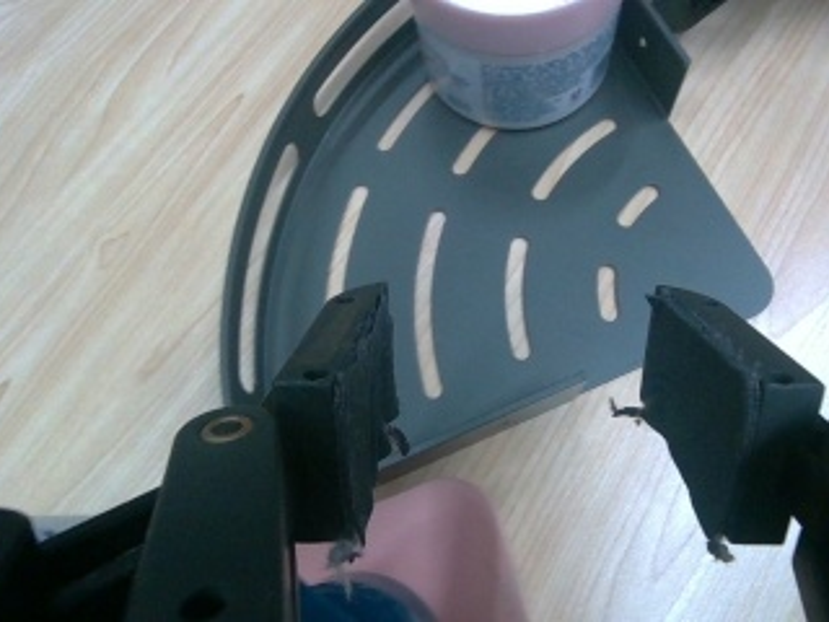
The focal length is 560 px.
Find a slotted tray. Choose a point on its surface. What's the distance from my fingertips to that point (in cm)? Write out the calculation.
Where the fingertips would meet: pixel (520, 343), depth: about 11.2 cm
Slotted tray: pixel (363, 174), depth: about 26.8 cm
Ahead = object depth - fingertip depth = 26.8 - 11.2 = 15.6 cm
Right of the fingertips: about -6.0 cm
Down from the fingertips: about -7.1 cm
Distance = sqrt(ahead^2 + right^2 + down^2) = sqrt(15.6^2 + (-6.0)^2 + (-7.1)^2) = 18.2 cm
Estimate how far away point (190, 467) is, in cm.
6.3
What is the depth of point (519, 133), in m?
0.27
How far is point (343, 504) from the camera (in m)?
0.08
